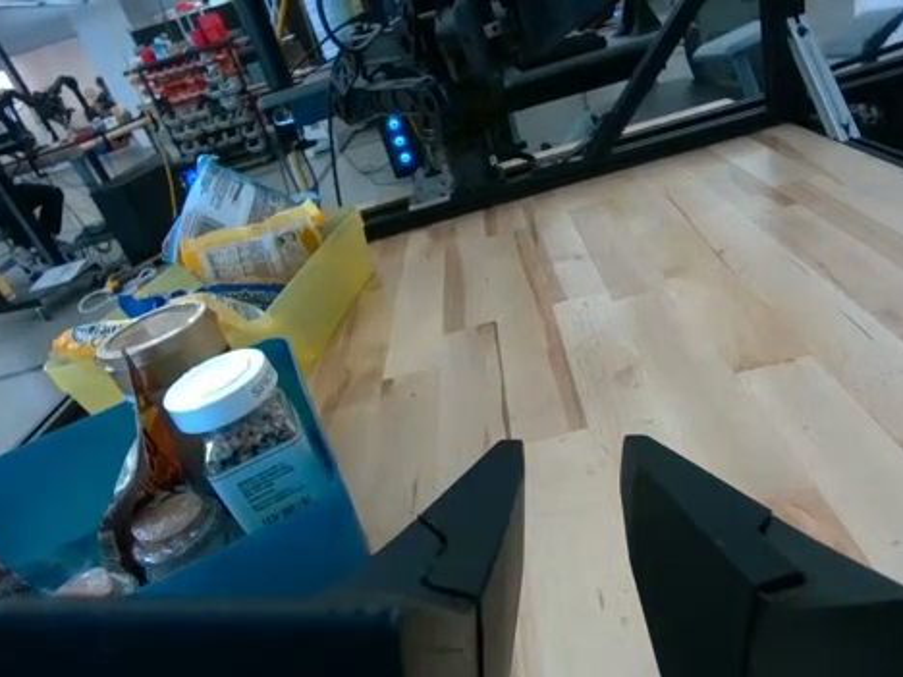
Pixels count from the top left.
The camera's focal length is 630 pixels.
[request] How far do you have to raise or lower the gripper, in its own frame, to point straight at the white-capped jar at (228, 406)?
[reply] 51 mm down.
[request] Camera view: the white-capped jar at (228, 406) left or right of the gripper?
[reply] Left.
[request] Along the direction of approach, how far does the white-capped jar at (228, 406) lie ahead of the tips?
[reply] 133 mm.
